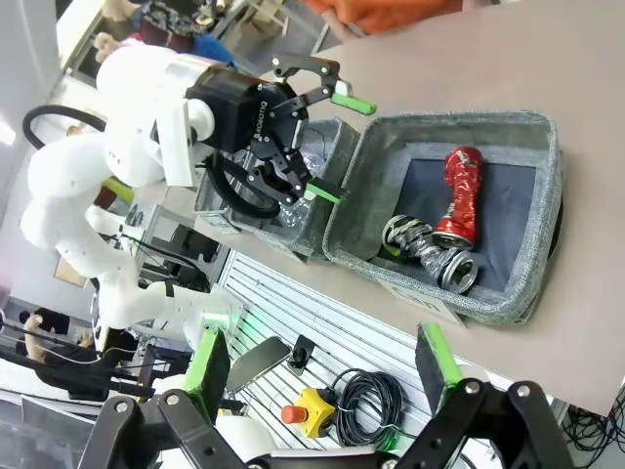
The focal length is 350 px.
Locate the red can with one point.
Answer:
[459,188]

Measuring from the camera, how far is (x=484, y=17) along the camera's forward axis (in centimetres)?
50.4

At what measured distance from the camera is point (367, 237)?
0.531 m

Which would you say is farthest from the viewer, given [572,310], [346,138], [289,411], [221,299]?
[221,299]

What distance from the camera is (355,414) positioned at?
60.5 centimetres

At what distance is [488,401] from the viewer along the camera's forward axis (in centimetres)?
9.3

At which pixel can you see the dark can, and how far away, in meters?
(428,249), 0.418 meters

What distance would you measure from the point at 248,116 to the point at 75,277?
3288 mm

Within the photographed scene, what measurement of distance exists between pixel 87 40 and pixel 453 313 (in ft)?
18.624

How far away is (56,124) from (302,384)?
18.808 ft

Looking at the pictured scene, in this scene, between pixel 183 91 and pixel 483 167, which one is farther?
pixel 483 167

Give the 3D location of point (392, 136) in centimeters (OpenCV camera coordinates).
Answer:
(12.0, -16.2, 51.9)

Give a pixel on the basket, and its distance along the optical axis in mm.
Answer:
(545, 220), 287 mm

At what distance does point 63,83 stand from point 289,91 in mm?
6026

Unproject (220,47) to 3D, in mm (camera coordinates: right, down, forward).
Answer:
(-605, -1254, 2001)

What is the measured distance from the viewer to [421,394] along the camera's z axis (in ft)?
1.779

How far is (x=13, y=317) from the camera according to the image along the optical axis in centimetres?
381.8

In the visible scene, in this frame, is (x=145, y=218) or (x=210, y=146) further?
(x=145, y=218)

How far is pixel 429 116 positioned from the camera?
1.402 ft

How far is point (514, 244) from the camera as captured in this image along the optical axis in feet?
1.214
